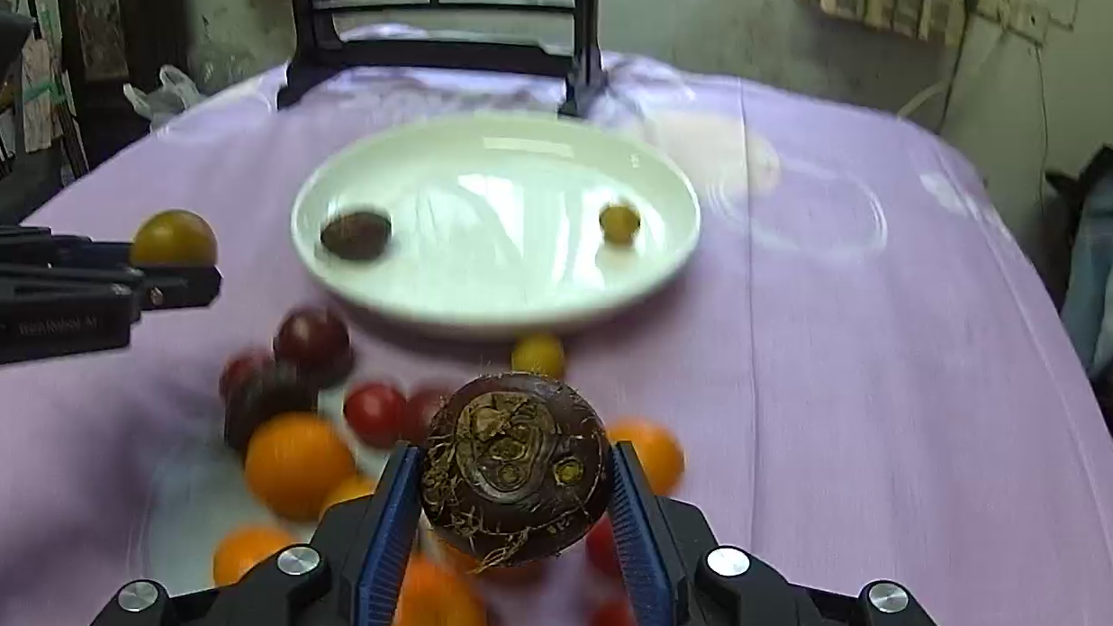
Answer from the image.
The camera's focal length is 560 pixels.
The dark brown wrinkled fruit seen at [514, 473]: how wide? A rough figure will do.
Roughly 0.04 m
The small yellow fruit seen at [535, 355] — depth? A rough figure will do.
Roughly 0.25 m
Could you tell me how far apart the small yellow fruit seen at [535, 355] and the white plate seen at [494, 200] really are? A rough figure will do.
Roughly 0.16 m
